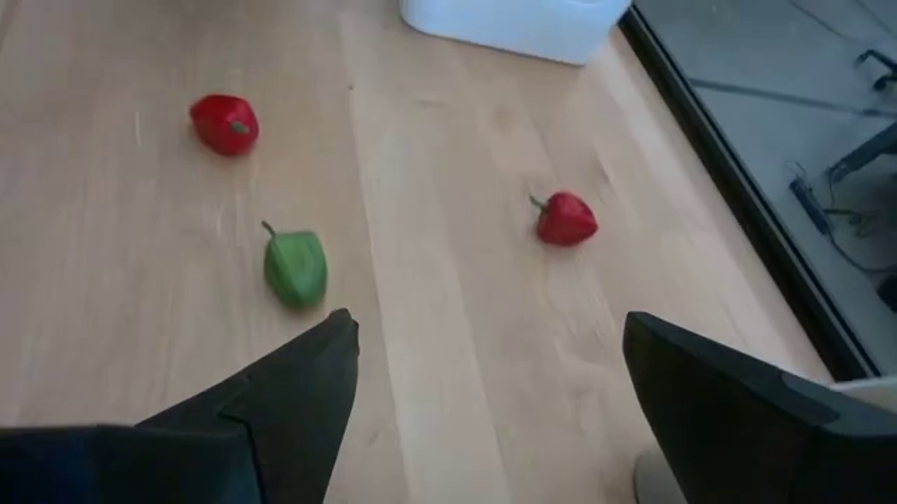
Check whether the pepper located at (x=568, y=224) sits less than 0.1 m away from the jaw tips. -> no
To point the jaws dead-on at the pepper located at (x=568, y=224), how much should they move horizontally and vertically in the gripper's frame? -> 0.060 m to the right, 0.026 m down
